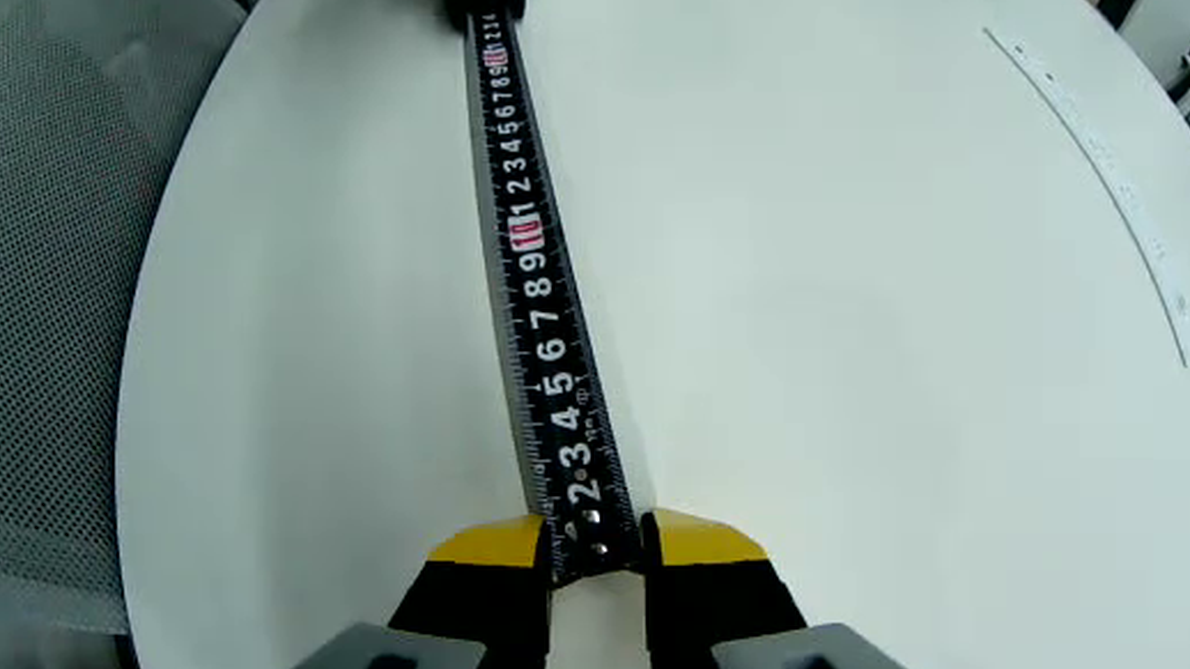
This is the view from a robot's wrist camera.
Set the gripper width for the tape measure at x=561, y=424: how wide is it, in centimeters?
2.6
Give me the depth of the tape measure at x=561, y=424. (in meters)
0.133
